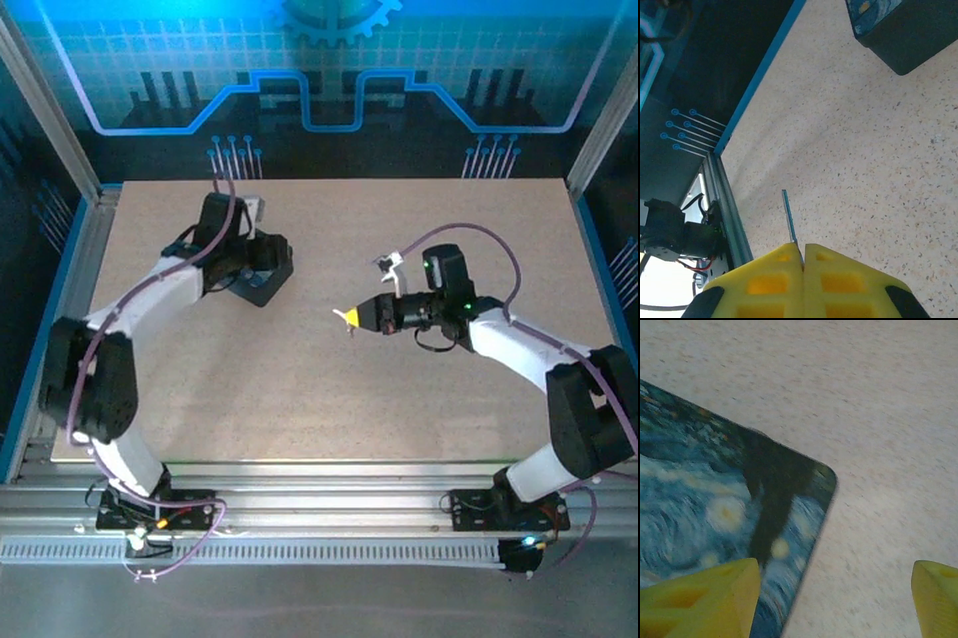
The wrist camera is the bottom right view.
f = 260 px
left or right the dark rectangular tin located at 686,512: Left
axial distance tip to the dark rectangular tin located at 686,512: 0.058 meters
